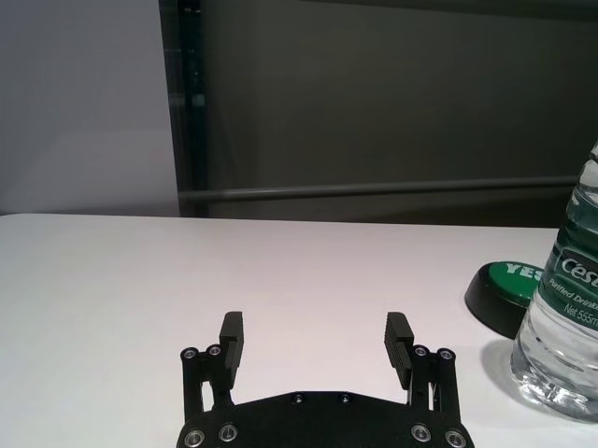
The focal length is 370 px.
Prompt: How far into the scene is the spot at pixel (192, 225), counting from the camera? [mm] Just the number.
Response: 448

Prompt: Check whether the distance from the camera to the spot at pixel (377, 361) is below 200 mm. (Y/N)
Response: N

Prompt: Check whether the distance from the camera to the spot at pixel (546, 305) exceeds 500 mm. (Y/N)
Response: N

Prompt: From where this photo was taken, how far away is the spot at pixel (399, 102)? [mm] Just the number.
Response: 560

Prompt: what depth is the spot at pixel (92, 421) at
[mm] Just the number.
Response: 207

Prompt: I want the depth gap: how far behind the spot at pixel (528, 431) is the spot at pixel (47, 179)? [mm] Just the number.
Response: 225

